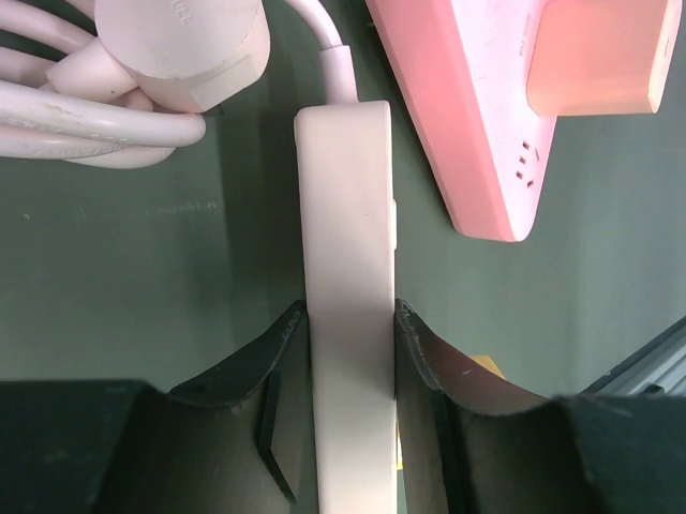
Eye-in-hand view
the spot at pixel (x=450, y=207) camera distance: 19.3cm.
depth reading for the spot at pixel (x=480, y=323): 23.6cm.
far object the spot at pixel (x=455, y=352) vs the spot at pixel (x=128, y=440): The spot at pixel (x=455, y=352).
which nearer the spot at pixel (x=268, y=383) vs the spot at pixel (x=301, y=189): The spot at pixel (x=268, y=383).
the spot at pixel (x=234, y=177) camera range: 14.1cm.
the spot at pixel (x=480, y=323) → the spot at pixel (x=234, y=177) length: 16.2cm.
